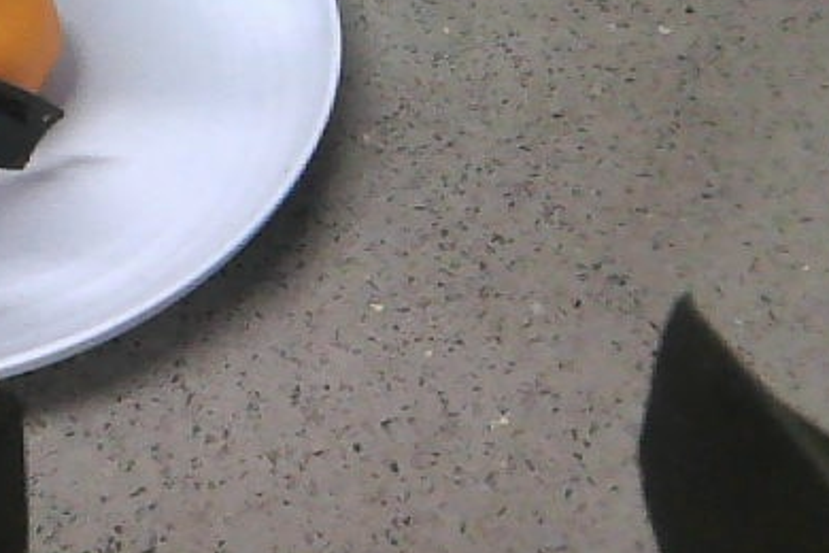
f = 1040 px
Looking at the gripper, is the plate at (x=192, y=84) off to its left or its right? Tell me briefly.
=> Easy: left.
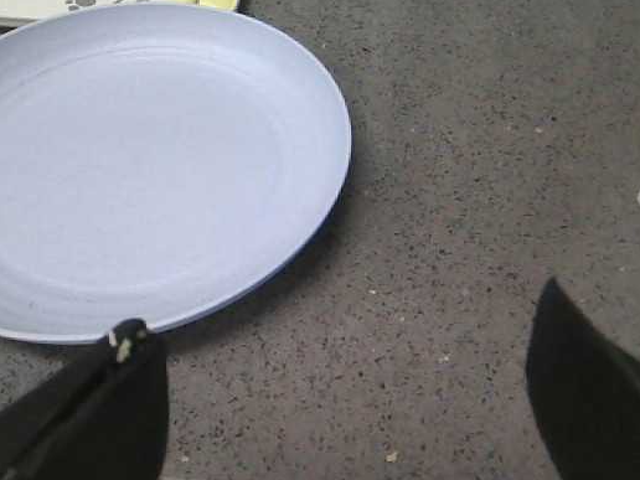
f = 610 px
Looking at the gripper, is the plate at (x=143, y=158) off to its left or its right? Tell me briefly.
=> Easy: left.
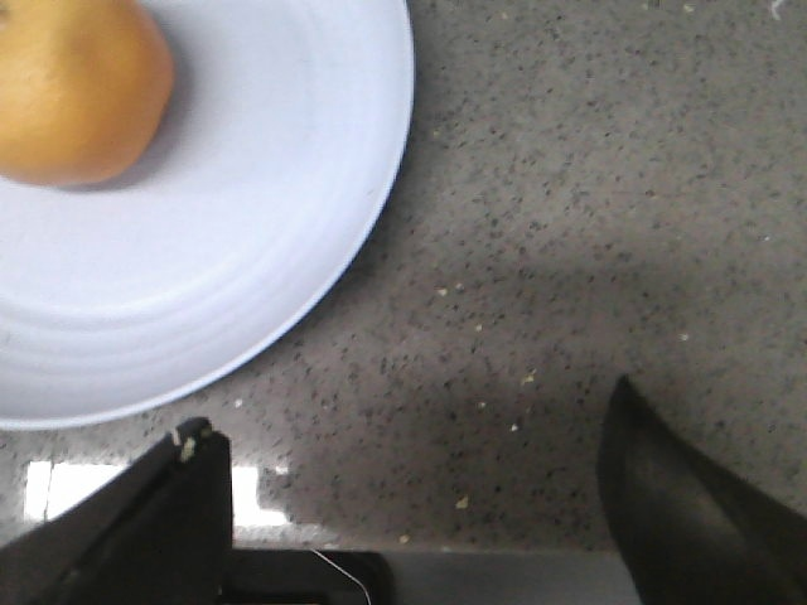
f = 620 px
Looking at the gripper, is the orange at (x=85, y=63) off to its left or its right? Tell me briefly.
=> Easy: left.
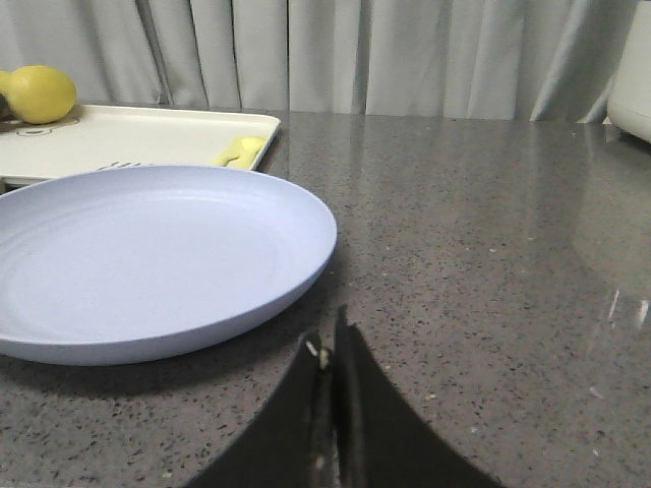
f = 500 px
Looking at the gripper, is the plate at (x=145, y=263) off to its left or its right? Tell me briefly.
=> Easy: left.
